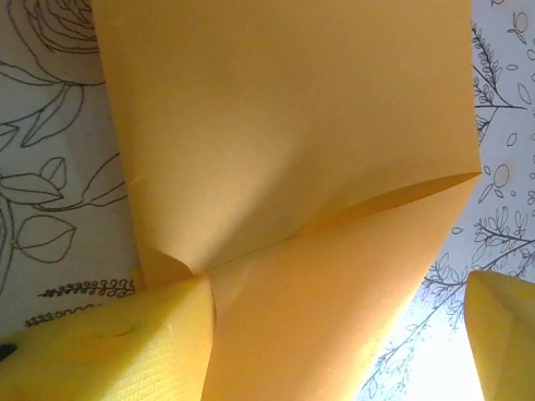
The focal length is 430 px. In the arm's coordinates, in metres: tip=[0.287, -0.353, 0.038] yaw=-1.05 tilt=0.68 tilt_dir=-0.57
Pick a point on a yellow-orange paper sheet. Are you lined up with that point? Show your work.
Yellow-orange paper sheet: pixel (282, 19)
Spot straight below the gripper: (307, 272)
Error right in the image ≈ -0.006 m
Error up in the image ≈ 0.059 m
Image right, in the arm's axes = (cos(yaw), sin(yaw)) = (cos(-1.05), sin(-1.05)) = (0.498, -0.867)
Image up, in the arm's axes = (-sin(yaw), cos(yaw)) = (0.867, 0.498)
Move = error right × image right + error up × image up = -0.006 × (0.498, -0.867) + 0.059 × (0.867, 0.498) = (0.048, 0.035) m
Goal = tip + move = (0.287, -0.353) + (0.048, 0.035) = (0.335, -0.318) m
Distance to move = √(0.048² + 0.035²) = 0.059 m
Lined up (within 0.02 m)? 0.059 ≥ 0.02, so no
